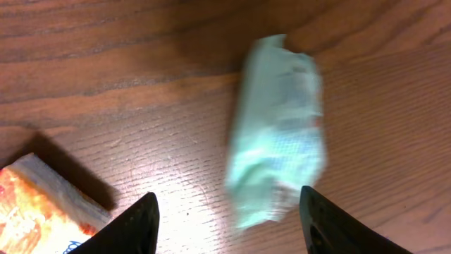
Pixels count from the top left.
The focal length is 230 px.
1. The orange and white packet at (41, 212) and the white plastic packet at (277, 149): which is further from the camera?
The white plastic packet.
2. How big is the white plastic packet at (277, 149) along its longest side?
I'd guess 14.4 cm.
